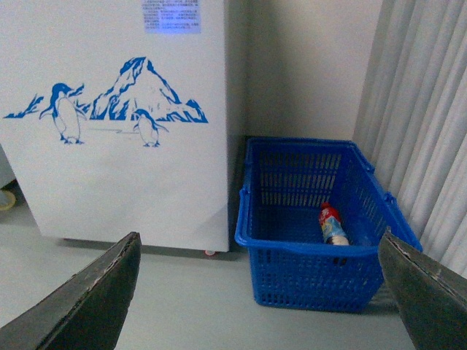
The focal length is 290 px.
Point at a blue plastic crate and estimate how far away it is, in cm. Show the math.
Pixel: (314, 270)
Edges: (238, 219), (412, 231)
Apparent size = √((412 - 238)² + (231 - 219)²) = 174 px
Actual size ≈ 32.5 cm
Distance = focal length · actual size / apparent size = 290 · 32.5 / 174 = 54.2 cm
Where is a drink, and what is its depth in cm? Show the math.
Pixel: (332, 225)
Edges: (321, 229), (340, 222)
Apparent size = √((340 - 321)² + (229 - 222)²) = 20 px
Actual size ≈ 5.6 cm
Distance = focal length · actual size / apparent size = 290 · 5.6 / 20 = 81.2 cm
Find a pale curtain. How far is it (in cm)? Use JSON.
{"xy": [423, 109], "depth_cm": 61.2}
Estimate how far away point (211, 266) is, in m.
0.788
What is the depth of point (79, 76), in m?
0.552
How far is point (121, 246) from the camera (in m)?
0.089
